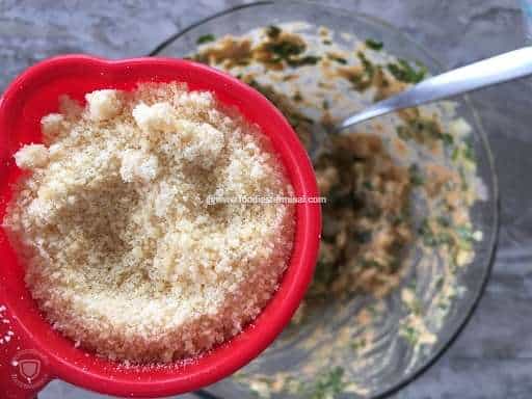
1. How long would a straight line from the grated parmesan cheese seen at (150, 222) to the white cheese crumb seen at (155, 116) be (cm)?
around 2.7 cm
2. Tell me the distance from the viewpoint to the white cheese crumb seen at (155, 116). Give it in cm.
around 23.5 cm
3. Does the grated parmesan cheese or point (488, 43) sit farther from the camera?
point (488, 43)
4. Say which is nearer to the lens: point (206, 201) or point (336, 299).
point (206, 201)
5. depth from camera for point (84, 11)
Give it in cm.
around 33.1 cm
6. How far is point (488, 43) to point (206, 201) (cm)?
around 14.8 cm
